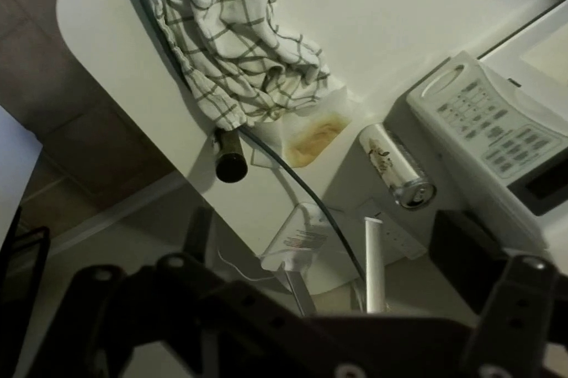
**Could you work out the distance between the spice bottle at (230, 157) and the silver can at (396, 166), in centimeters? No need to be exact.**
around 24 cm

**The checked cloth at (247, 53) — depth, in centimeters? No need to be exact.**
around 49 cm

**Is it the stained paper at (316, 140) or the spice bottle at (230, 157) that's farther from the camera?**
the stained paper

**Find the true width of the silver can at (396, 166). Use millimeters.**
around 52 mm

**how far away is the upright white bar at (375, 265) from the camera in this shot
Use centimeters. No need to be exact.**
around 60 cm

